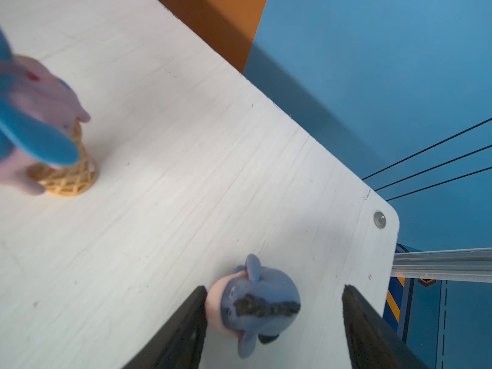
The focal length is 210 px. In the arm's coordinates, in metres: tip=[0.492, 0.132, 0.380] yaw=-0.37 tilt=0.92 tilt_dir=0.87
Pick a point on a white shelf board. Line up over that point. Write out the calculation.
White shelf board: pixel (178, 144)
Spot straight below the gripper: (259, 293)
Gap right in the image ≈ -0.050 m
Gap up in the image ≈ 0.074 m
Image right, in the arm's axes = (cos(yaw), sin(yaw)) = (cos(-0.37), sin(-0.37)) = (0.932, -0.362)
Image up, in the arm's axes = (-sin(yaw), cos(yaw)) = (0.362, 0.932)
Move = gap right × image right + gap up × image up = -0.050 × (0.932, -0.362) + 0.074 × (0.362, 0.932) = (-0.020, 0.087) m
New position = tip + move = (0.492, 0.132) + (-0.020, 0.087) = (0.472, 0.219) m
Length of the move = √((-0.020)² + 0.087²) = 0.089 m
Lined up before the move (within 0.02 m)? 0.089 ≥ 0.02, so no
